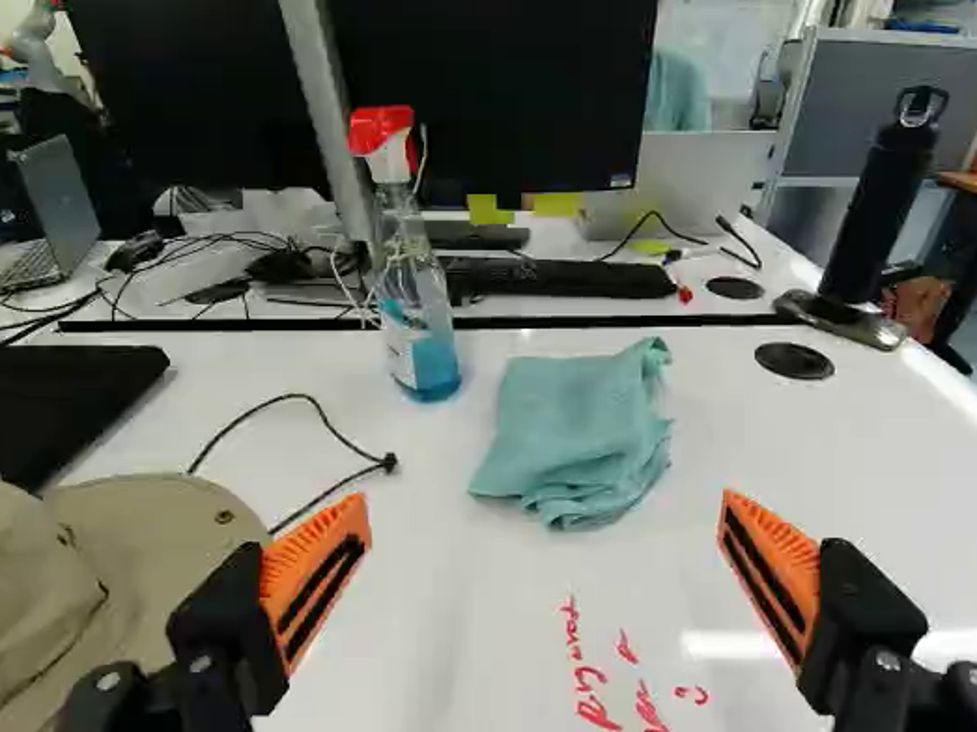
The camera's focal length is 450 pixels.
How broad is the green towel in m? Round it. Just about 0.15 m.
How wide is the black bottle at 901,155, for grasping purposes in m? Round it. 0.07 m wide.
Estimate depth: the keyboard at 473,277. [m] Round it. Looks like 0.68 m.
